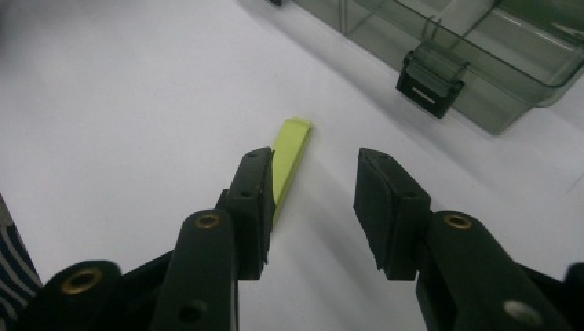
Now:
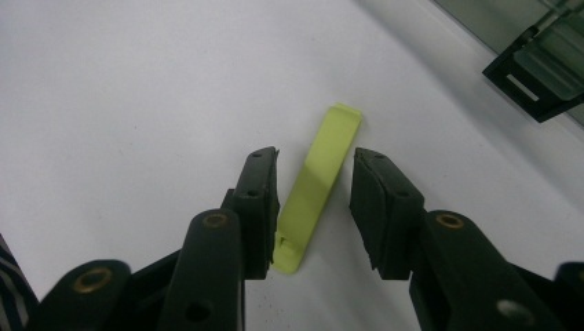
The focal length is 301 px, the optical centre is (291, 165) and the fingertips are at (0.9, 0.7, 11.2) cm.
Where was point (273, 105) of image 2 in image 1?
[246, 123]
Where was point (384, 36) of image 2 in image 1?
[328, 71]
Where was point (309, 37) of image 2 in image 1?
[272, 75]
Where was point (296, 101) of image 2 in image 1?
[264, 119]
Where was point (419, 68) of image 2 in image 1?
[353, 90]
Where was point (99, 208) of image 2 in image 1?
[106, 212]
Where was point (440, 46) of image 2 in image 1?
[367, 74]
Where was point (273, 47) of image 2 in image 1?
[245, 83]
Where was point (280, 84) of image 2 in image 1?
[251, 108]
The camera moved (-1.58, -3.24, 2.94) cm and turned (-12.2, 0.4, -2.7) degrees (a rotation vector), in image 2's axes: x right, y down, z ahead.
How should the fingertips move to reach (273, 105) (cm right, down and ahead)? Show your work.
Match in image 1: (246, 123)
Lens distortion: small
Corrected for the turn = (246, 123) rotated by (12.2, -0.4, 2.7) degrees = (245, 52)
Disparity in y = 52 − 105 = -53 px
Pixels from centre = 52 − 165 = -113 px
Depth = (focal length × move down − pixels from centre × move ahead) ÷ disparity = (301 × (-3.24) − (-113) × 2.94) ÷ (-53) = (-975.24 − (-332.22)) ÷ (-53) = -643.02 ÷ (-53) = 12.1 cm
Right of the camera = (x − centre x) × depth ÷ focal length = (273 − 291) × 12.1 ÷ 301 = -0.7 cm
Down from the camera = (y − centre y) × depth ÷ focal length = (105 − 165) × 12.1 ÷ 301 = -2.4 cm
Offset = (right, down, depth) − fingertips = (-0.7, -2.4, 12.1) − (0.9, 0.7, 11.2) = (-1.6, -3.1, 0.9) cm
Between the fingers? no
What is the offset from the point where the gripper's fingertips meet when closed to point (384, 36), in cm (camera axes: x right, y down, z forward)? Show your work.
Match in image 1: (328, 71)
Lens distortion: small
Corrected for the turn = (328, 71) rotated by (12.2, -0.4, 2.7) degrees = (336, -3)
Disparity in x = 336 − 384 = -48 px
Pixels from centre = 336 − 291 = 45 px
Depth = (focal length × move right − pixels from centre × move ahead) ÷ disparity = (301 × (-1.58) − 45 × 2.94) ÷ (-48) = (-475.58 − 132.3) ÷ (-48) = -607.88 ÷ (-48) = 12.7 cm
Right of the camera = (x − centre x) × depth ÷ focal length = (384 − 291) × 12.7 ÷ 301 = 3.9 cm
Down from the camera = (y − centre y) × depth ÷ focal length = (36 − 165) × 12.7 ÷ 301 = -5.4 cm
Offset = (right, down, depth) − fingertips = (3.9, -5.4, 12.7) − (0.9, 0.7, 11.2) = (3.0, -6.1, 1.5) cm
Between the fingers? no
